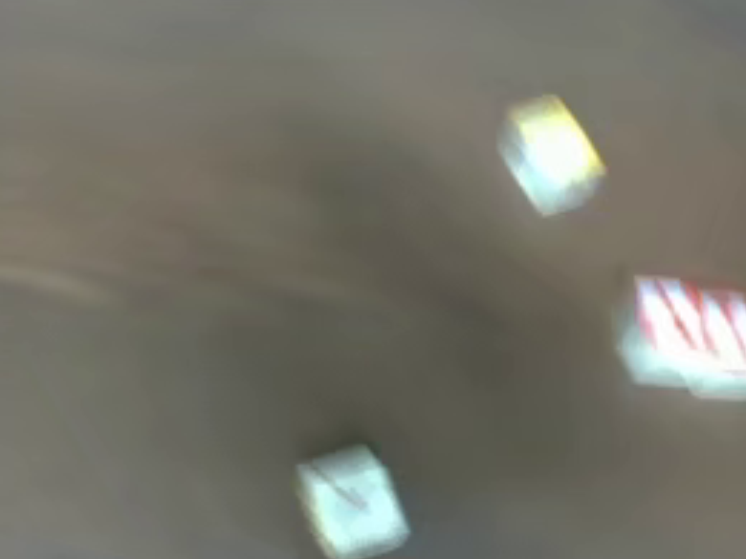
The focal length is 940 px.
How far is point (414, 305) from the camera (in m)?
0.451
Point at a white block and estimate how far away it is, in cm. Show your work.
Pixel: (549, 156)
Endpoints: (515, 177), (581, 133)
Span in pixels = sqrt((581 - 515)^2 + (177 - 133)^2) = 79 px
Physical span: about 4.2 cm
Distance = focal length * physical span / span in pixels = 940 * 4.2 / 79 = 50.0 cm
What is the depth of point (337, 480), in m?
0.377
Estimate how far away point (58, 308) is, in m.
0.424
